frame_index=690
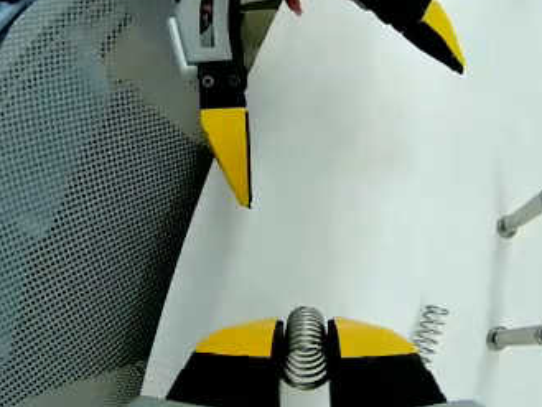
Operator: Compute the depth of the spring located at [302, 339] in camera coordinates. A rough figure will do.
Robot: 11 centimeters
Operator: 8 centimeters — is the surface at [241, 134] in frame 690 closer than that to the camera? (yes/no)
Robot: no
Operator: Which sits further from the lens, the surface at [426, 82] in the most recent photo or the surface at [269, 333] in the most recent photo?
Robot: the surface at [426, 82] in the most recent photo
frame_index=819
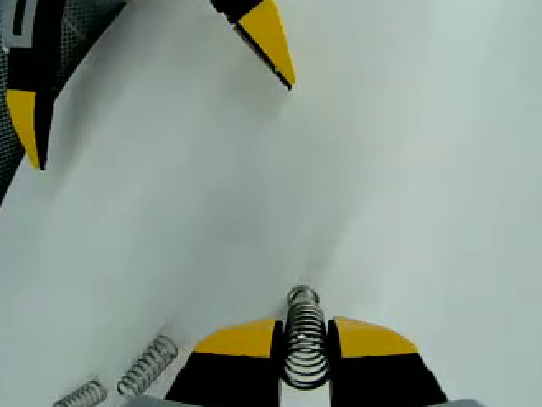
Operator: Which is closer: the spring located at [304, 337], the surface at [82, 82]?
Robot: the spring located at [304, 337]
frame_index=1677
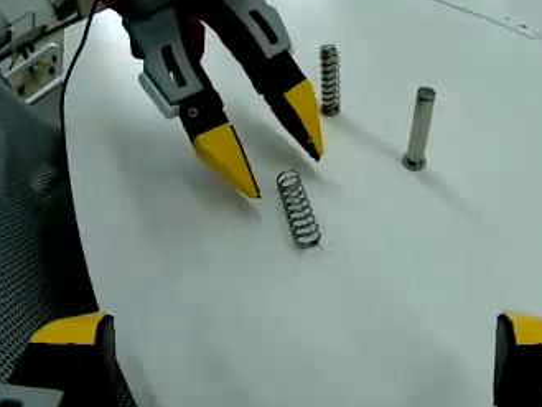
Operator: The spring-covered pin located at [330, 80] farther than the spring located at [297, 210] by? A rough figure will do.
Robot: 5 centimeters
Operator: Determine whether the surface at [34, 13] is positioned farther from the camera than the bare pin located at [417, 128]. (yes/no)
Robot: yes
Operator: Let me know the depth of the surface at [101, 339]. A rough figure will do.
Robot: 9 centimeters
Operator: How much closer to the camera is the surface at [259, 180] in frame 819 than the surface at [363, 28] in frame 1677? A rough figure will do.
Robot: 19 centimeters
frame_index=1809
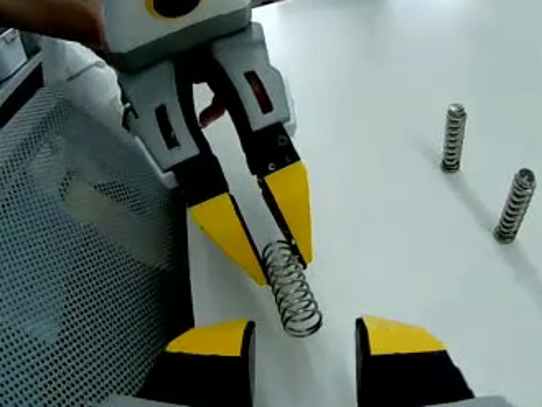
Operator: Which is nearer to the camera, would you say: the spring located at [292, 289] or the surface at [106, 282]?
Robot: the spring located at [292, 289]
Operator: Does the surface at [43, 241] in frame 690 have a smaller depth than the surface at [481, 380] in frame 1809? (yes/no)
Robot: no
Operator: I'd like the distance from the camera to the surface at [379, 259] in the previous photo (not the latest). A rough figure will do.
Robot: 18 centimeters
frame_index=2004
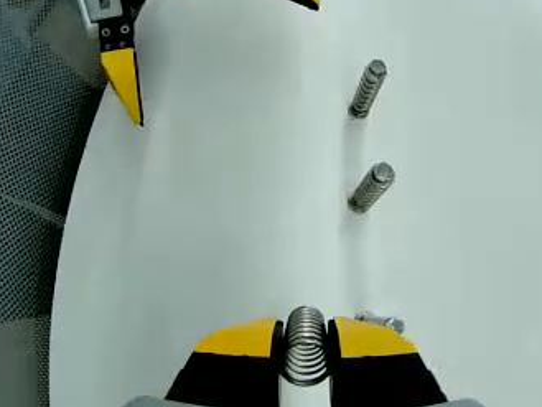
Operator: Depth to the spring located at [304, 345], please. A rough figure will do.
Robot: 10 centimeters
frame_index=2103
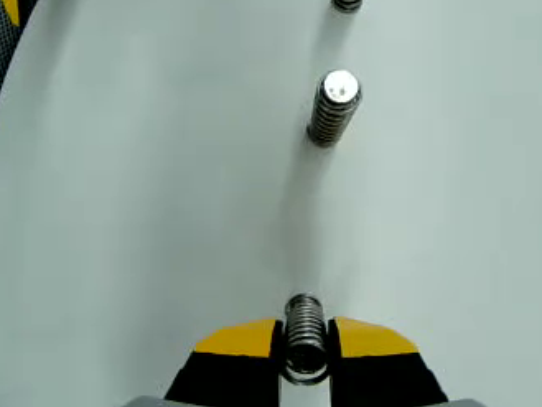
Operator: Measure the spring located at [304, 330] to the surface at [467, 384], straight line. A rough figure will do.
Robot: 12 centimeters
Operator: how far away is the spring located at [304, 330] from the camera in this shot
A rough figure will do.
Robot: 11 centimeters
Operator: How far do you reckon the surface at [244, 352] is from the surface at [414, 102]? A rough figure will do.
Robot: 14 centimeters
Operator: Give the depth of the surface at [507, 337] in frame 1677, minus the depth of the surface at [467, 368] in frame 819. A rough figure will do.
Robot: -10 centimeters
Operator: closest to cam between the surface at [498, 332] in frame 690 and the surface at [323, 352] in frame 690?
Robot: the surface at [323, 352] in frame 690
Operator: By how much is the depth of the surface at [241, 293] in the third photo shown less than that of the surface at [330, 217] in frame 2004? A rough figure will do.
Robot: 6 centimeters
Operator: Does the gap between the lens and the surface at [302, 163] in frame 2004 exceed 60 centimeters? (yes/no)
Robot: no
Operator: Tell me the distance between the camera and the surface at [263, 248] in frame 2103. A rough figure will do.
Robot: 16 centimeters
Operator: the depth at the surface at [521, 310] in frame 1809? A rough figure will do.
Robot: 16 centimeters
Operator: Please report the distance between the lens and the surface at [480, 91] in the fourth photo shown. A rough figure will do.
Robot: 31 centimeters
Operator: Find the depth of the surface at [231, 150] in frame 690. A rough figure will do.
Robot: 15 centimeters
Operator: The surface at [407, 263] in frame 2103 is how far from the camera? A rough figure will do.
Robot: 16 centimeters
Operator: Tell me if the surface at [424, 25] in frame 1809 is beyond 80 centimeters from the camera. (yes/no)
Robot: no
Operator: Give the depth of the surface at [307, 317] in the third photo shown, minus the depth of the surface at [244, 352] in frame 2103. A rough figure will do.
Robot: 8 centimeters
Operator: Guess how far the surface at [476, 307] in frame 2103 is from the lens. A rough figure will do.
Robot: 15 centimeters
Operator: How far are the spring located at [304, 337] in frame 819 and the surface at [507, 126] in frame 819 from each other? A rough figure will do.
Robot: 19 centimeters
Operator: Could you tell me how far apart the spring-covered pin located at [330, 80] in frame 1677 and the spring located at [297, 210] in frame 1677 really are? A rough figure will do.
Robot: 11 centimeters
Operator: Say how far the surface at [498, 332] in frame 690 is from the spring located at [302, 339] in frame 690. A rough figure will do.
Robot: 16 centimeters
